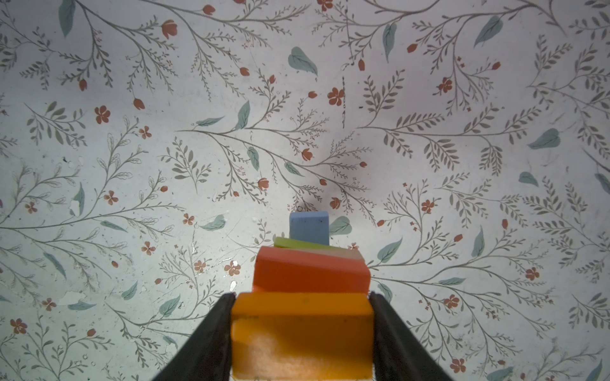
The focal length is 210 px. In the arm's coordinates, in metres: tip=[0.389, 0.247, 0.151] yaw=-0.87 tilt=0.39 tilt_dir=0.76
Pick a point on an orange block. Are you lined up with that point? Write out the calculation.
Orange block: at (299, 336)
Going straight down, the gripper lands at: (300, 307)
Offset right in the image ≈ 0.001 m
Offset up in the image ≈ -0.001 m
Image right, in the arm's axes = (cos(yaw), sin(yaw)) = (cos(-0.87), sin(-0.87)) = (0.645, -0.764)
Image up, in the arm's axes = (-sin(yaw), cos(yaw)) = (0.764, 0.645)
Move = offset right × image right + offset up × image up = 0.001 × (0.645, -0.764) + (-0.001) × (0.764, 0.645) = (0.000, -0.001) m
Target = tip + move = (0.389, 0.247) + (0.000, -0.001) = (0.389, 0.246) m
Distance to move = √(0.000² + (-0.001)²) = 0.001 m
Lined up (within 0.02 m)? 0.001 < 0.02, so yes
